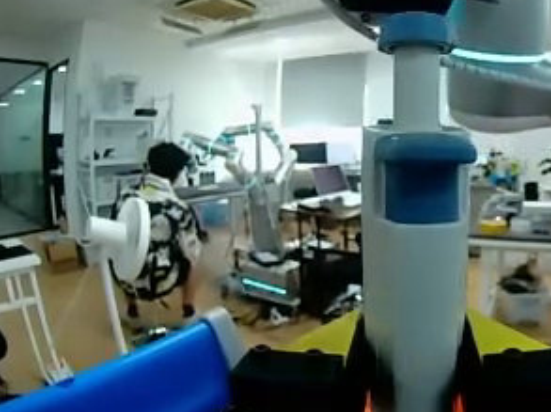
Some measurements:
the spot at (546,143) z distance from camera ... 395.3 cm.
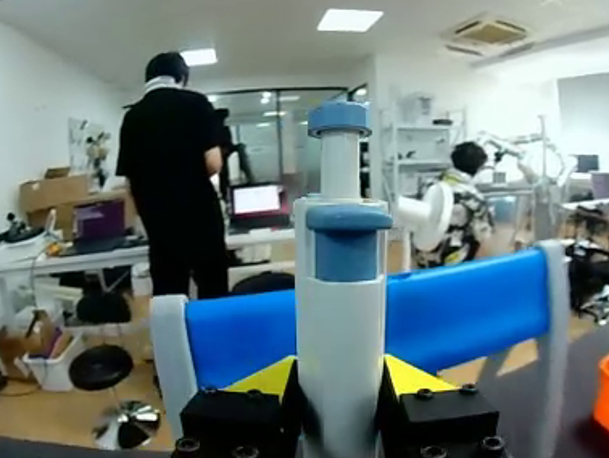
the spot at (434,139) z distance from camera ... 449.8 cm.
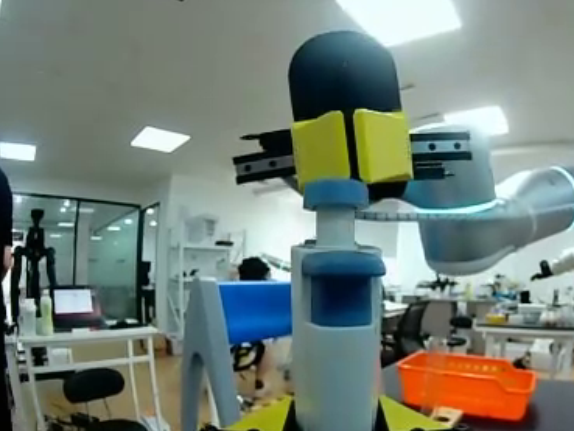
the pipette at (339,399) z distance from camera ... 8.0 cm.
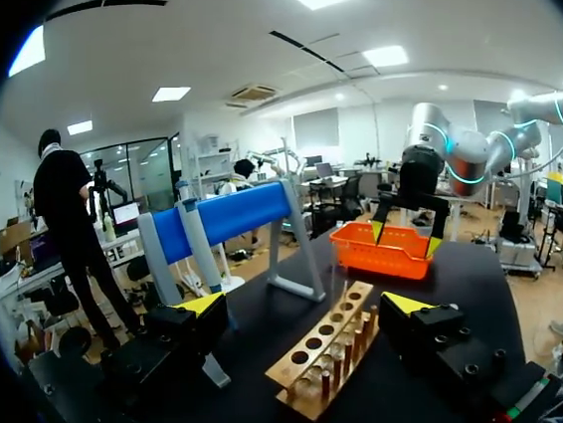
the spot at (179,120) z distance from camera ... 434.5 cm.
